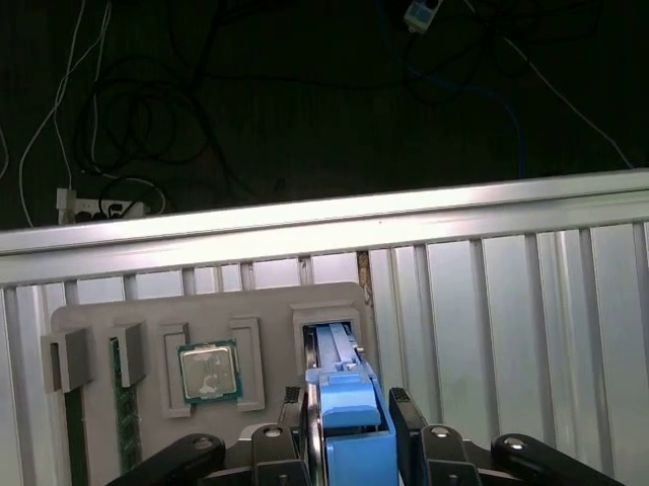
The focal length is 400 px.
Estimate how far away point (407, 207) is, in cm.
27.6
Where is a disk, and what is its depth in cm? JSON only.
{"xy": [350, 420], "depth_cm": 11.9}
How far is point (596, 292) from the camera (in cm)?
28.2
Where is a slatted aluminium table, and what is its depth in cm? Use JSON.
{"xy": [507, 324], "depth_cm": 28.0}
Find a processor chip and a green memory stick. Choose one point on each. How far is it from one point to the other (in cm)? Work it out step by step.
Processor chip: pixel (209, 372), depth ≈ 25.1 cm
Green memory stick: pixel (124, 415), depth ≈ 24.3 cm
Difference in the image plane ≈ 5.6 cm
Depth difference = 25.1 - 24.3 = 0.8 cm
Distance = √(difference in the image plane² + depth difference²) = √(5.6² + 0.8²) = 5.7 cm
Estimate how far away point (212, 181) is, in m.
1.086
